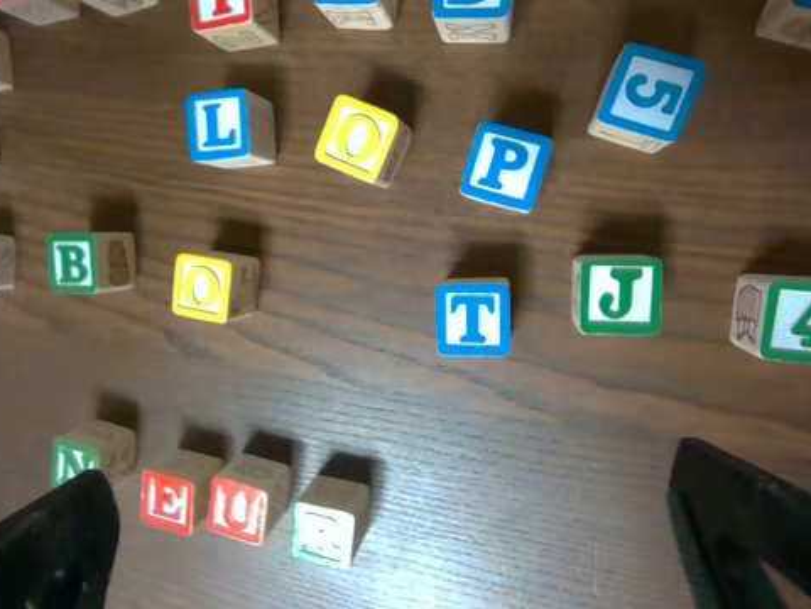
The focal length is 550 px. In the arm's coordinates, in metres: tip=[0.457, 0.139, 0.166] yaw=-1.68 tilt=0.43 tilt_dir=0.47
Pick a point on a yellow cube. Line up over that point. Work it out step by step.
Yellow cube: pixel (364, 144)
Where the gripper would land: (458, 362)
Error right in the picture ≈ -0.041 m
Error up in the picture ≈ 0.091 m
Picture right, in the arm's axes = (cos(yaw), sin(yaw)) = (cos(-1.68), sin(-1.68)) = (-0.109, -0.994)
Picture up, in the arm's axes = (-sin(yaw), cos(yaw)) = (0.994, -0.109)
Move = error right · picture right + error up · picture up = -0.041 · (-0.109, -0.994) + 0.091 · (0.994, -0.109) = (0.095, 0.031) m
New position = tip + move = (0.457, 0.139) + (0.095, 0.031) = (0.552, 0.170) m
Length of the move = √(0.095² + 0.031²) = 0.100 m
Lined up to begin with (within 0.02 m)? 0.100 ≥ 0.02, so no
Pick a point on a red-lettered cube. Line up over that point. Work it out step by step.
Red-lettered cube: pixel (250, 484)
Where the gripper would land: (458, 362)
Error right in the picture ≈ -0.099 m
Error up in the picture ≈ -0.067 m
Picture right, in the arm's axes = (cos(yaw), sin(yaw)) = (cos(-1.68), sin(-1.68)) = (-0.109, -0.994)
Picture up, in the arm's axes = (-sin(yaw), cos(yaw)) = (0.994, -0.109)
Move = error right · picture right + error up · picture up = -0.099 · (-0.109, -0.994) + (-0.067) · (0.994, -0.109) = (-0.056, 0.106) m
New position = tip + move = (0.457, 0.139) + (-0.056, 0.106) = (0.401, 0.245) m
Length of the move = √((-0.056)² + 0.106²) = 0.120 m
Lined up to begin with (within 0.02 m)? 0.120 ≥ 0.02, so no
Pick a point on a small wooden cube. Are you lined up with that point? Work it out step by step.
Small wooden cube: pixel (88, 256)
Where the gripper would land: (458, 362)
Error right in the picture ≈ -0.184 m
Error up in the picture ≈ 0.043 m
Picture right, in the arm's axes = (cos(yaw), sin(yaw)) = (cos(-1.68), sin(-1.68)) = (-0.109, -0.994)
Picture up, in the arm's axes = (-sin(yaw), cos(yaw)) = (0.994, -0.109)
Move = error right · picture right + error up · picture up = -0.184 · (-0.109, -0.994) + 0.043 · (0.994, -0.109) = (0.063, 0.178) m
New position = tip + move = (0.457, 0.139) + (0.063, 0.178) = (0.520, 0.317) m
Length of the move = √(0.063² + 0.178²) = 0.189 m
Lined up (within 0.02 m)? 0.189 ≥ 0.02, so no
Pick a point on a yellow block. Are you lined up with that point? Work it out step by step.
Yellow block: pixel (201, 271)
Where the gripper would land: (458, 362)
Error right in the picture ≈ -0.120 m
Error up in the picture ≈ 0.036 m
Picture right, in the arm's axes = (cos(yaw), sin(yaw)) = (cos(-1.68), sin(-1.68)) = (-0.109, -0.994)
Picture up, in the arm's axes = (-sin(yaw), cos(yaw)) = (0.994, -0.109)
Move = error right · picture right + error up · picture up = -0.120 · (-0.109, -0.994) + 0.036 · (0.994, -0.109) = (0.049, 0.115) m
New position = tip + move = (0.457, 0.139) + (0.049, 0.115) = (0.506, 0.254) m
Length of the move = √(0.049² + 0.115²) = 0.125 m
Lined up (within 0.02 m)? 0.125 ≥ 0.02, so no
